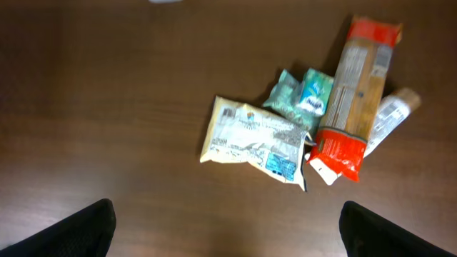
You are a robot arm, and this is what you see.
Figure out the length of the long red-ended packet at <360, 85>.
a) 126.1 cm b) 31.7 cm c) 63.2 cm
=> b
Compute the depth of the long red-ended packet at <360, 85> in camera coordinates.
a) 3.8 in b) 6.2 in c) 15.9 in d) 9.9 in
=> c
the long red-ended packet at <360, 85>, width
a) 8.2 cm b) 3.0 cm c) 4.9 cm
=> a
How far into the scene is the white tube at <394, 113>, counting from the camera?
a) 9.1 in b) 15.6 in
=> b
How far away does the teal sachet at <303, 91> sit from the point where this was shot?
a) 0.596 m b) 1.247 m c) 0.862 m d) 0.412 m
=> d
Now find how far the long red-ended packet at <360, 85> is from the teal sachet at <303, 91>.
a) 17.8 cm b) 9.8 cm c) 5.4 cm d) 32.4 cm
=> b
